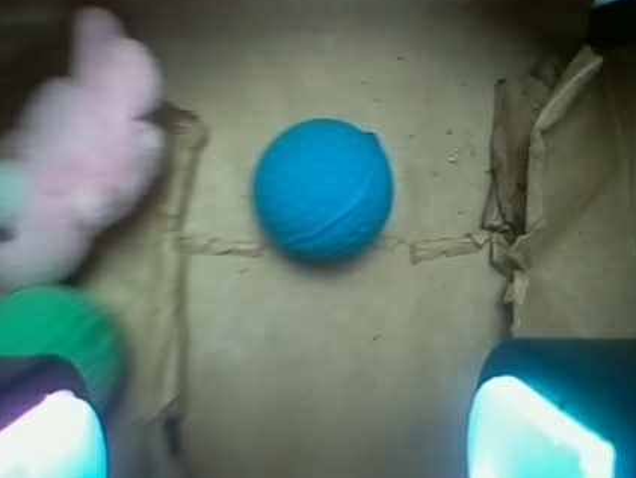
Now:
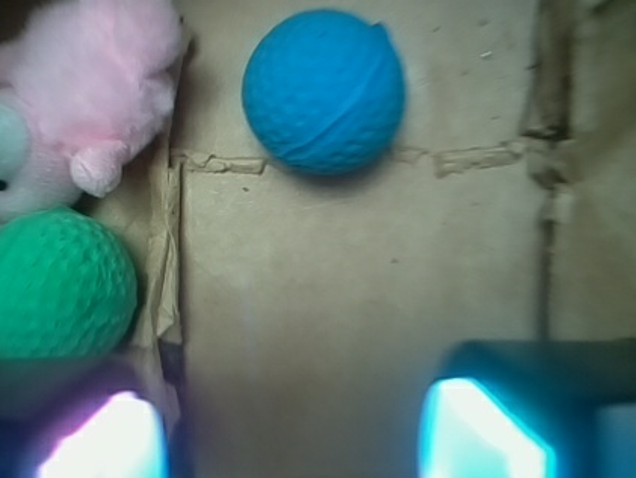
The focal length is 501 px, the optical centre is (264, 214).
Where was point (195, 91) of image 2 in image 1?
[202, 179]
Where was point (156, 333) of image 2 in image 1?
[159, 407]
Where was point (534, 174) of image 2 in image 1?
[494, 262]
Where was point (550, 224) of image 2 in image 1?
[510, 306]
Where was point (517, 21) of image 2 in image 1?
[476, 133]
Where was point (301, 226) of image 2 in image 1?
[294, 304]
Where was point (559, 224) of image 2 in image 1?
[517, 306]
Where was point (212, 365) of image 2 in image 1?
[209, 436]
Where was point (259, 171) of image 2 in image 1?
[256, 254]
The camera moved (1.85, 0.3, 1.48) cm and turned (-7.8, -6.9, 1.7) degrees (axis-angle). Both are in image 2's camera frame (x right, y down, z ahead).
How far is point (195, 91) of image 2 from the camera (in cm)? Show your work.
Match in image 1: (202, 179)
Lens distortion: small
Without the rotation = (202, 179) rotated by (7.8, 6.9, -1.7) degrees = (260, 111)
Shift in x = 260 - 195 = 65 px
Pixels from centre = 260 - 264 = -4 px
Depth = (focal length * move right - pixels from centre * move ahead) / shift = (501 * 1.85 - (-4) * 1.48) / 65 = (926.85 - (-5.92)) / 65 = 932.77 / 65 = 14.4 cm
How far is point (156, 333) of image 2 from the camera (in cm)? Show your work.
Match in image 1: (159, 407)
Lens distortion: small
Without the rotation = (159, 407) rotated by (7.8, 6.9, -1.7) degrees = (228, 332)
Shift in x = 228 - 156 = 72 px
Pixels from centre = 228 - 264 = -36 px
Depth = (focal length * move right - pixels from centre * move ahead) / shift = (501 * 1.85 - (-36) * 1.48) / 72 = (926.85 - (-53.28)) / 72 = 980.13 / 72 = 13.6 cm
